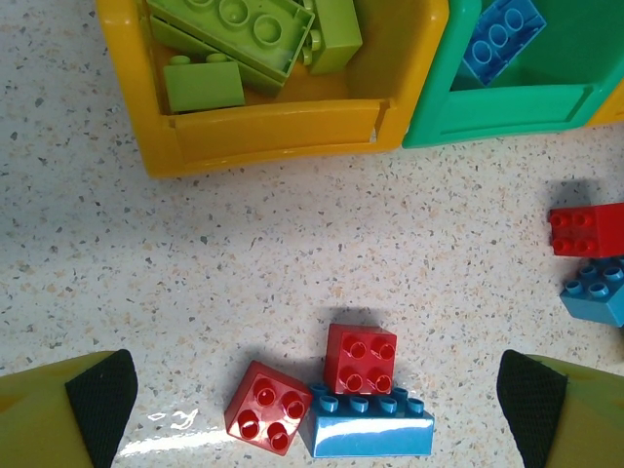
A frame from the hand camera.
From the lens, the square red brick at 361,356 is about 19.0 centimeters away.
The side of the gripper that the long blue brick at 370,434 is on is the right.
The along-axis distance from the fingertips to the long blue brick at 370,434 works out to 5.1 centimeters.
In the photo, the square red brick at 361,356 is found to the right of the gripper.
For the arm to point straight at the long blue brick at 370,434, its up/down shift in the gripper's own frame is 9.6 centimeters down.
